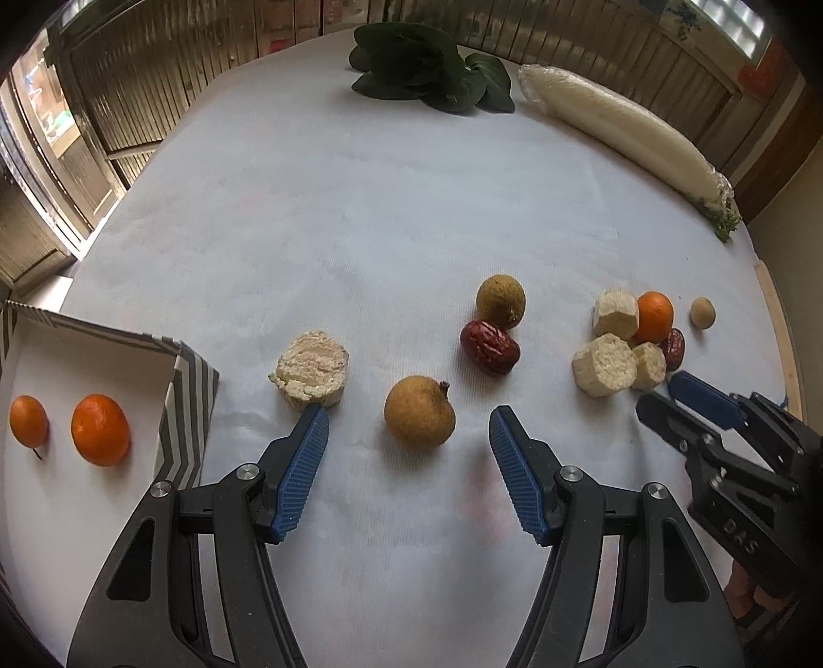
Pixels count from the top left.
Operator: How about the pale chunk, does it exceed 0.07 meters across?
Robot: Nope
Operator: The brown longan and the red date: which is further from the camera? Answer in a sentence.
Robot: For the brown longan versus the red date, the deeper object is the red date.
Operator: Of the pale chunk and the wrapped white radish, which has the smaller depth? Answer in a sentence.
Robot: Between the pale chunk and the wrapped white radish, the one that comes first in depth is the pale chunk.
